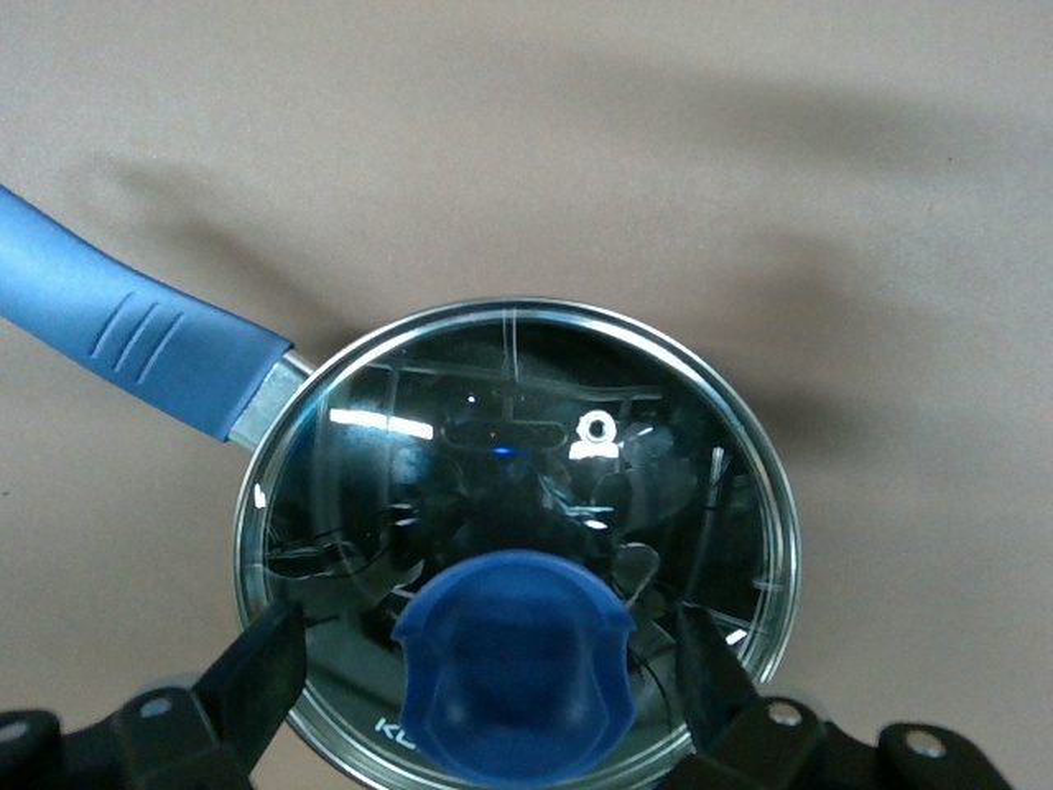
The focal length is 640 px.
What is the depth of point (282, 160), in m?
0.254
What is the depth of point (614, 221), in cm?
26.4
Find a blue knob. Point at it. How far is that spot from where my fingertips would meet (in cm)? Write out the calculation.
Where the fingertips would meet: at (491, 643), depth ≈ 16.4 cm
Blue knob: at (514, 662), depth ≈ 15.2 cm
Forward = object depth − fingertip depth = 15.2 − 16.4 = -1.2 cm
Right of the fingertips ≈ 0.6 cm
Down from the fingertips ≈ 0.0 cm
Distance = √(forward² + right² + down²) = √((-1.2)² + 0.6² + 0.0²) = 1.3 cm
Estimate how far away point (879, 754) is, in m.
0.098
